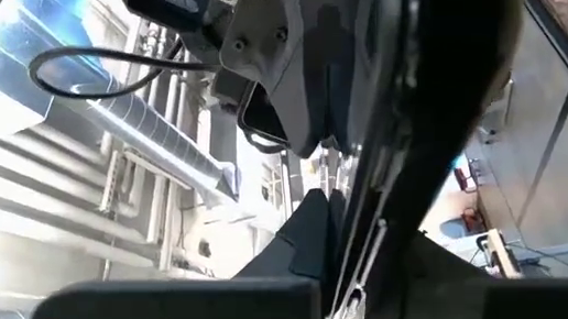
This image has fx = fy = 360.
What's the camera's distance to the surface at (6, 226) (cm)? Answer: around 247.3 cm
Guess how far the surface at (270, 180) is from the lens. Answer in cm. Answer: around 526.9 cm
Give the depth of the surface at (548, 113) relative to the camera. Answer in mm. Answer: around 2505 mm
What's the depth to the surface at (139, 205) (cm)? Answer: around 364.2 cm
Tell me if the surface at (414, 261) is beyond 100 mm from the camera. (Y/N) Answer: N
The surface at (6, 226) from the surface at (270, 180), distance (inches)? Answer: around 127.5 in
